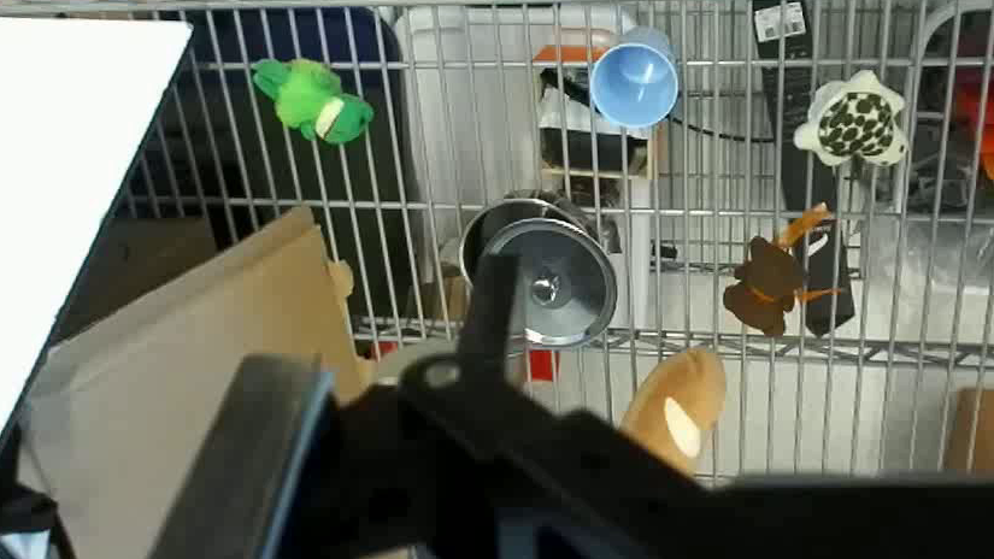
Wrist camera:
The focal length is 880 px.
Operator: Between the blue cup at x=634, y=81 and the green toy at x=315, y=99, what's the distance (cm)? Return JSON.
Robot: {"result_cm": 21.9}
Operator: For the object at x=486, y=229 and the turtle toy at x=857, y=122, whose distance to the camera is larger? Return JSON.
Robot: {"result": "object at x=486, y=229"}
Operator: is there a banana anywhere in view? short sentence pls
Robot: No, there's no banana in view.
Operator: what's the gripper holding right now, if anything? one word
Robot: Nothing
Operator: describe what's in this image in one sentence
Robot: Several small plush toys, a cup and some round metal items sit on a wire rack, with storage bins visible below and a dark blurry gripper in the foreground.
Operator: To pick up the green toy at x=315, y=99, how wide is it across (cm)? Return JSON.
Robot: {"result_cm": 4.9}
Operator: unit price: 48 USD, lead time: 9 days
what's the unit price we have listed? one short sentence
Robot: The unit price is 48 USD.
